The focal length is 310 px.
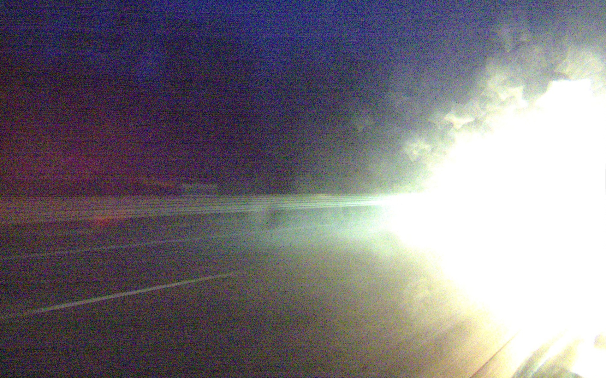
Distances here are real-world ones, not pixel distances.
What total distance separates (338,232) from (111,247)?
7.55 meters

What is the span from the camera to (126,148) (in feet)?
72.0

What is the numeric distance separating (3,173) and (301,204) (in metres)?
14.1

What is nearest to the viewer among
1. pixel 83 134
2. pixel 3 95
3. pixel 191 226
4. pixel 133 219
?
pixel 133 219

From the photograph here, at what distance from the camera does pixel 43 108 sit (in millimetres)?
16287

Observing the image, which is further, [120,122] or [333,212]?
[120,122]

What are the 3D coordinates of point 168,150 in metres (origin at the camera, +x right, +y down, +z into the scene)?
(-12.95, -3.33, 31.15)

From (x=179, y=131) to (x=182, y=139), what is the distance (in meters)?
2.73

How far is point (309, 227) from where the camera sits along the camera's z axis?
36.4 feet

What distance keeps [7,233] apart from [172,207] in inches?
179

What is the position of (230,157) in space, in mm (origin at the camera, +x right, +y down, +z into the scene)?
(-4956, -1963, 22828)

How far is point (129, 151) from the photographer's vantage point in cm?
2115

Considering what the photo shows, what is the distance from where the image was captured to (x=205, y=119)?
89.9ft

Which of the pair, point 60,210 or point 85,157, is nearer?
point 60,210

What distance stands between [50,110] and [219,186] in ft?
35.8

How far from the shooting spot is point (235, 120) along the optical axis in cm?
2780

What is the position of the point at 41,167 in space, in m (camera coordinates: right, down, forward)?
(-12.66, -0.84, 15.42)

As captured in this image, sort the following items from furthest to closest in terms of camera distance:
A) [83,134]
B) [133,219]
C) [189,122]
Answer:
1. [189,122]
2. [83,134]
3. [133,219]

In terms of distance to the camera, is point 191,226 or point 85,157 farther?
point 85,157

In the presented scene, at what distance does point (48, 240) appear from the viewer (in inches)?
368

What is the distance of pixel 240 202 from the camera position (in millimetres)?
13571

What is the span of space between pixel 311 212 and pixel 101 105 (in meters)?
14.4

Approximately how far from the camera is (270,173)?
73.2ft
